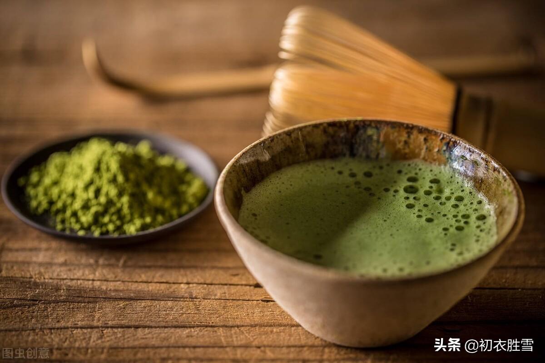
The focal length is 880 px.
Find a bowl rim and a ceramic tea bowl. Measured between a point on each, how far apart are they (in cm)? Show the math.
Bowl rim: at (335, 272), depth ≈ 27.9 cm
Ceramic tea bowl: at (341, 289), depth ≈ 28.0 cm
Difference across the image ≈ 0.6 cm
Depth difference = 28.0 - 27.9 = 0.1 cm
Distance = √(difference across the image² + depth difference²) = √(0.6² + 0.1²) = 0.6 cm
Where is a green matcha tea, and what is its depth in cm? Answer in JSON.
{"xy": [371, 216], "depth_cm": 32.5}
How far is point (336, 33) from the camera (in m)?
0.428
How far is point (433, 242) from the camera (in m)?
0.306
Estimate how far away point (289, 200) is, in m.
0.333
